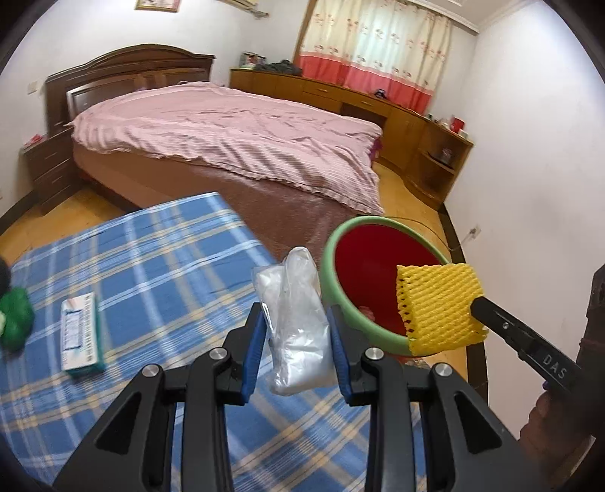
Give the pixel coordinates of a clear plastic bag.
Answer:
(293, 314)

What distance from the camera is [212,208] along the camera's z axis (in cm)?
36.2

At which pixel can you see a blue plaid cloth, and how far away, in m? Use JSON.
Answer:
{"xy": [159, 265], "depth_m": 0.257}

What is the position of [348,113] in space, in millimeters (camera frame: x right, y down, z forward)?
(610, -1707, 2499)

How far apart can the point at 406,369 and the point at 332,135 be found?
1.18m

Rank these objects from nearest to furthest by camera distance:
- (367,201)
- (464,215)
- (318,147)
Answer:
1. (367,201)
2. (318,147)
3. (464,215)

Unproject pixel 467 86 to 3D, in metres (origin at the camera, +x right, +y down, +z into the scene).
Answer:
(2.014, -1.971, 1.696)

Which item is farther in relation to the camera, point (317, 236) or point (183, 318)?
point (317, 236)

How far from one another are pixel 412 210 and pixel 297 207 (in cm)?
158.7

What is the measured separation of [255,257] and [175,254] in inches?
4.31

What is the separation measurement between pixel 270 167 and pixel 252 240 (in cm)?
44.6

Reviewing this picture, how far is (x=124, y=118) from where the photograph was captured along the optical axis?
958 mm

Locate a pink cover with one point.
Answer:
(227, 129)

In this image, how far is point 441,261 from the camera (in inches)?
14.33

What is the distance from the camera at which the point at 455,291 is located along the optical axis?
16.4 cm

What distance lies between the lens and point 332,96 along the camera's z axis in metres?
2.42

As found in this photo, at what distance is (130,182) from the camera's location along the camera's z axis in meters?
0.87

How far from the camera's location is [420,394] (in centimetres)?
6.2

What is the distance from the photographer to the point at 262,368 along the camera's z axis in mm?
200

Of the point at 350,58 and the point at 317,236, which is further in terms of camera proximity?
the point at 350,58

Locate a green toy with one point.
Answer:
[13, 316]
